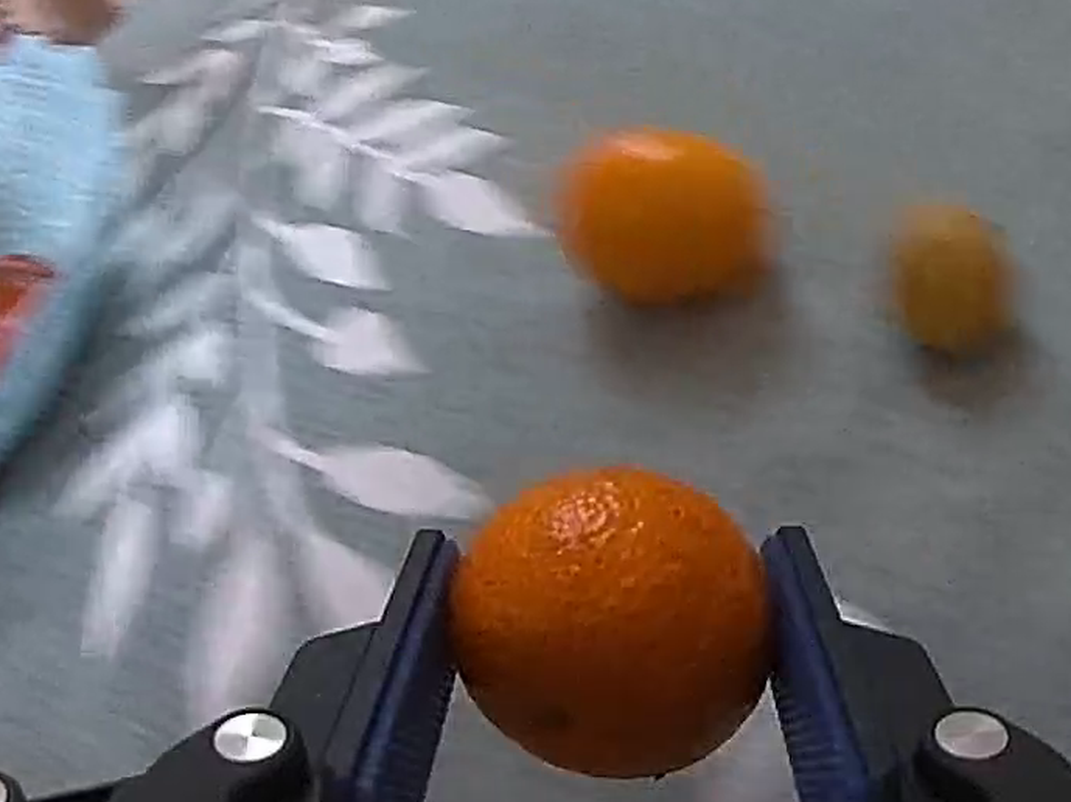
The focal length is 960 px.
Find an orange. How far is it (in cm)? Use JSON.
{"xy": [614, 642], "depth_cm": 9.7}
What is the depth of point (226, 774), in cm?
6.9
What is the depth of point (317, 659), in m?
0.092
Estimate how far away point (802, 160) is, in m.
0.227
